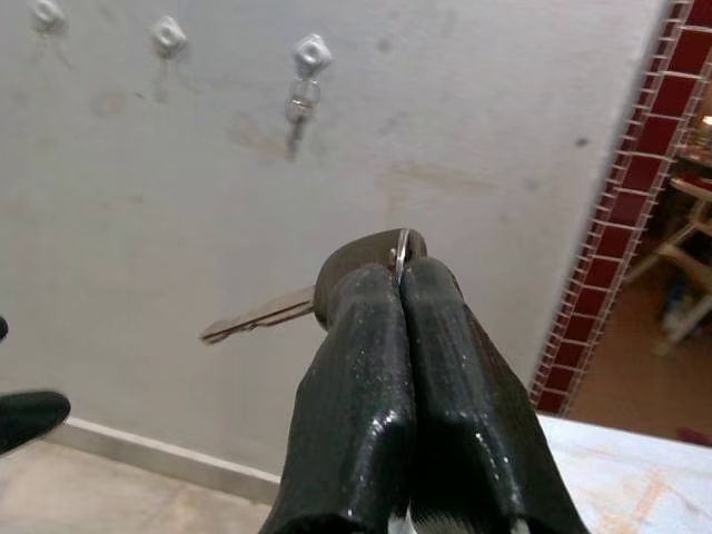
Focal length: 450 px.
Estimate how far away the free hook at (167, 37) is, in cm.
68.7
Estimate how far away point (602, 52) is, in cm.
58.2
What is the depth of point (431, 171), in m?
0.69
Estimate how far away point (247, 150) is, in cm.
74.2
